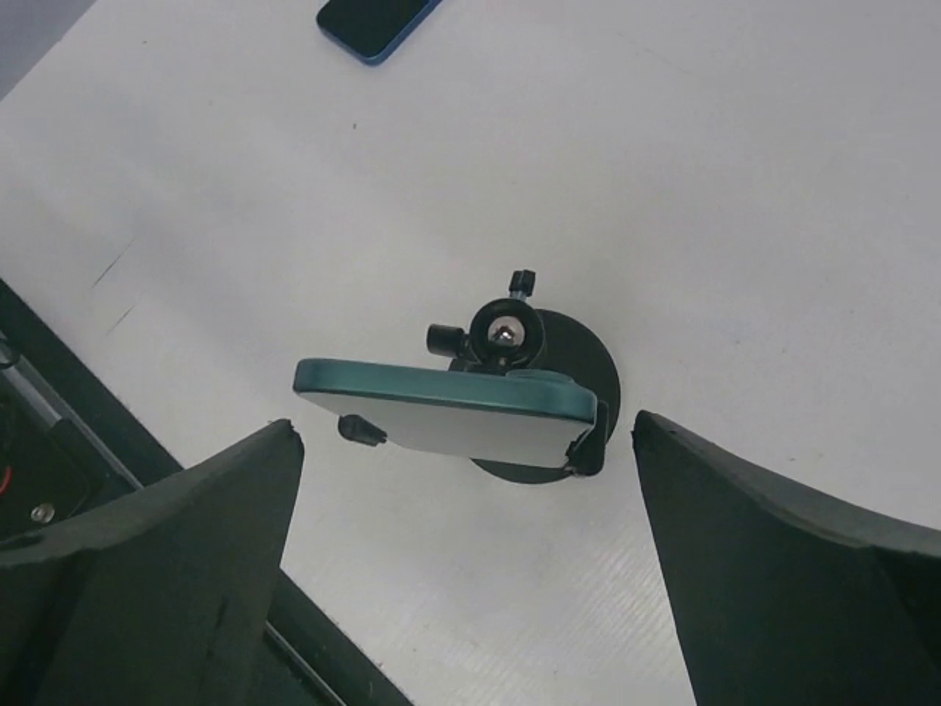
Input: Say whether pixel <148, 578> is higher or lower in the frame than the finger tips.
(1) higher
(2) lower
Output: 2
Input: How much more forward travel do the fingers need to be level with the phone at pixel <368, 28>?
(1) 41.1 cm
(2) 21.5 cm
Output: 1
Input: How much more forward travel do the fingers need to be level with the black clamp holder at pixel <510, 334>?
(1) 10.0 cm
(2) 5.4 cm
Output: 2
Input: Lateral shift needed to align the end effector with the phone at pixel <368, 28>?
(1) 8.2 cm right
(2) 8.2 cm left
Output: 2
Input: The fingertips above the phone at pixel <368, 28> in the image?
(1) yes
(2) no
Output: 2
